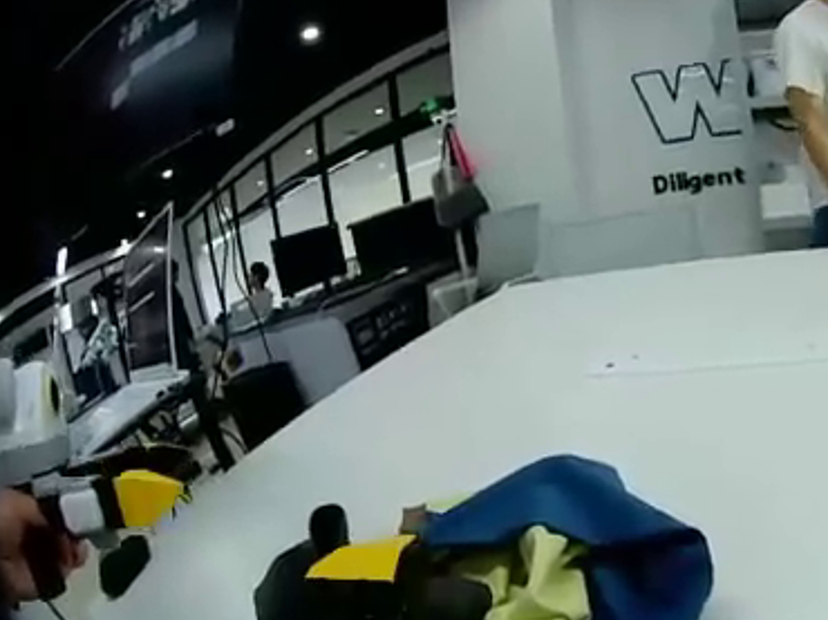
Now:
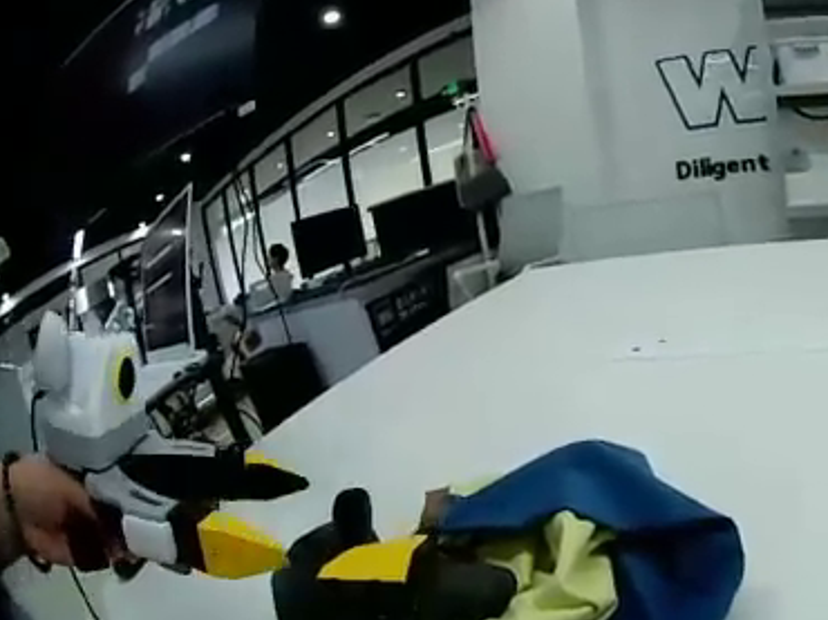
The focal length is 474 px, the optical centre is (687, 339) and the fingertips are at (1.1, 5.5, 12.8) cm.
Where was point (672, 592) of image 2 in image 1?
[641, 604]
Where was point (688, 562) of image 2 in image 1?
[656, 575]
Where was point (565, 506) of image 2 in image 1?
[537, 521]
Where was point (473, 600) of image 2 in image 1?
[450, 613]
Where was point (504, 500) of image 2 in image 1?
[479, 515]
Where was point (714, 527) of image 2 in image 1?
[683, 539]
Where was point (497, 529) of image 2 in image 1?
[473, 544]
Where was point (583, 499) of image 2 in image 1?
[555, 514]
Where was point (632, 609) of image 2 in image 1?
out of view
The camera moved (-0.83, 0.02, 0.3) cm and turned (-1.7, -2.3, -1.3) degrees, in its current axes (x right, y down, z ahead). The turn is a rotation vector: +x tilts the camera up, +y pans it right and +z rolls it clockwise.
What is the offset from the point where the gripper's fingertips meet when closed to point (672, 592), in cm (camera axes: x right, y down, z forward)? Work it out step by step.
Match in image 1: (641, 604)
Lens distortion: too large to triangulate
Estimated depth ≈ 19.1 cm
Right of the camera ≈ -0.7 cm
Down from the camera ≈ 11.4 cm
Offset = (right, down, depth) - fingertips = (-0.7, 11.4, 19.1) - (1.1, 5.5, 12.8) = (-1.8, 5.9, 6.3) cm
Would closing now pinch that exact spot? no
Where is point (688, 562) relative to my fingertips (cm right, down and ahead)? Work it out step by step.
Match in image 1: (656, 575)
Lens distortion: too large to triangulate
Estimated depth ≈ 20.4 cm
Right of the camera ≈ 0.0 cm
Down from the camera ≈ 10.5 cm
Offset = (right, down, depth) - fingertips = (0.0, 10.5, 20.4) - (1.1, 5.5, 12.8) = (-1.1, 5.0, 7.6) cm
Would closing now pinch that exact spot? no
